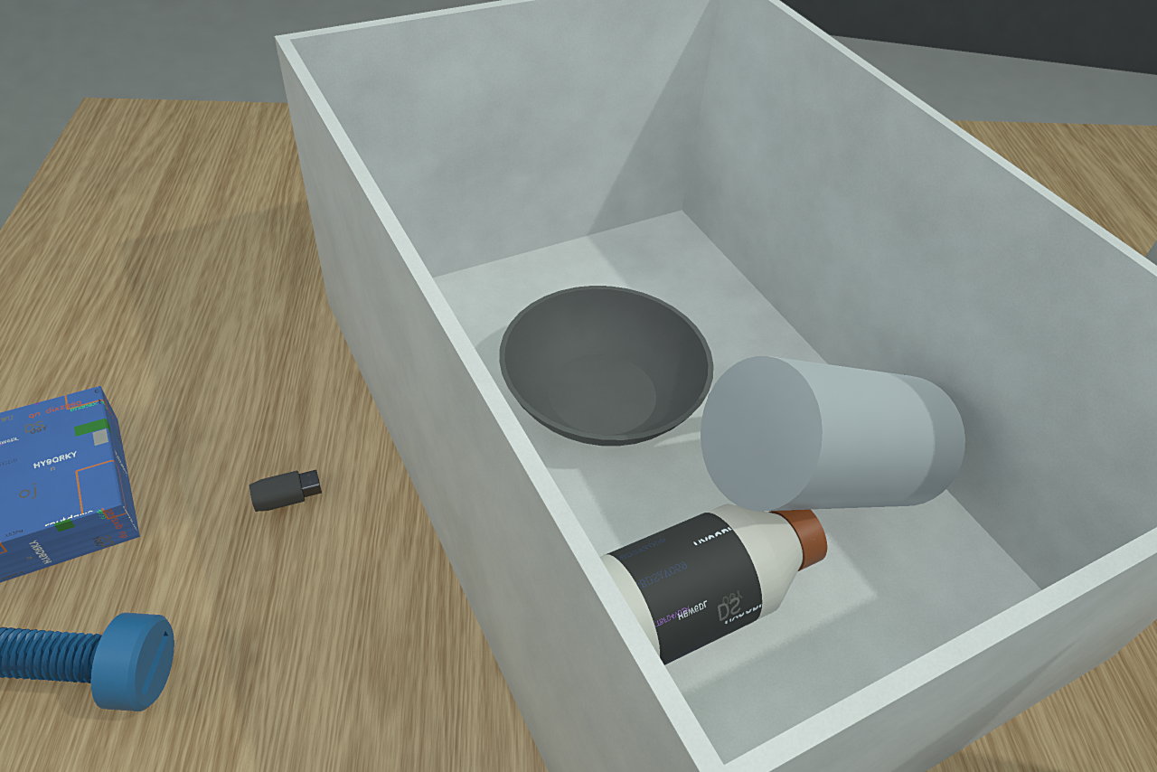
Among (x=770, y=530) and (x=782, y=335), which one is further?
(x=782, y=335)

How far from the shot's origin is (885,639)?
1.317 feet

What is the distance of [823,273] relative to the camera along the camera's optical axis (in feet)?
1.64

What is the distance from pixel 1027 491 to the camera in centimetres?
41.4

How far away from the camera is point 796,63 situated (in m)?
0.47

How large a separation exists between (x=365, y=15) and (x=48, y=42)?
84.3 centimetres

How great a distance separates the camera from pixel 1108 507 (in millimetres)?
376

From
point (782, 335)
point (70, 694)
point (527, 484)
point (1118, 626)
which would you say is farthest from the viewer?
point (782, 335)

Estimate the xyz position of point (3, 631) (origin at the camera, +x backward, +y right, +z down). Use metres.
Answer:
(-0.357, -0.237, 0.101)

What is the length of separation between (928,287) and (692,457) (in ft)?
0.48

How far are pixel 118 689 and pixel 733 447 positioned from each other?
266mm

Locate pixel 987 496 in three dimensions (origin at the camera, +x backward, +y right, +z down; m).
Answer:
(-0.438, 0.207, 0.056)

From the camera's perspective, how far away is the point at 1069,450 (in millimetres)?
385

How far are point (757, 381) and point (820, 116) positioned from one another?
0.18 meters

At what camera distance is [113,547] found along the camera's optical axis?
1.352 feet

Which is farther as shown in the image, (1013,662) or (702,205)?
(702,205)

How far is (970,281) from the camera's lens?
0.41 m

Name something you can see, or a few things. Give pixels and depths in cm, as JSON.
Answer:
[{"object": "bottle", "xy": [713, 573], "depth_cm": 36.2}, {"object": "bowl", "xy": [606, 364], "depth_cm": 50.4}]
